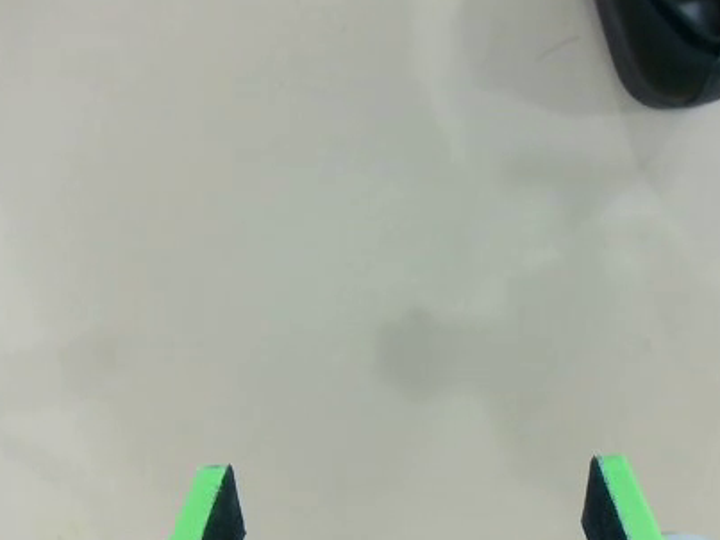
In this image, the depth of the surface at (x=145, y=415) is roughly 37.6 cm.
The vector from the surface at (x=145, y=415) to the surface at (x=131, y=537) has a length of 8.9 cm.
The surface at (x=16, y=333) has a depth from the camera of 38.1 cm.
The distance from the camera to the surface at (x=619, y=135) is 33.4 cm.
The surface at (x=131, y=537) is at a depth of 38.5 cm.
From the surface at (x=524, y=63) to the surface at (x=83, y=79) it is 26.2 cm.
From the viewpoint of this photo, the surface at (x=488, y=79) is 33.9 cm away.
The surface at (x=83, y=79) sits 36.3 cm from the camera.
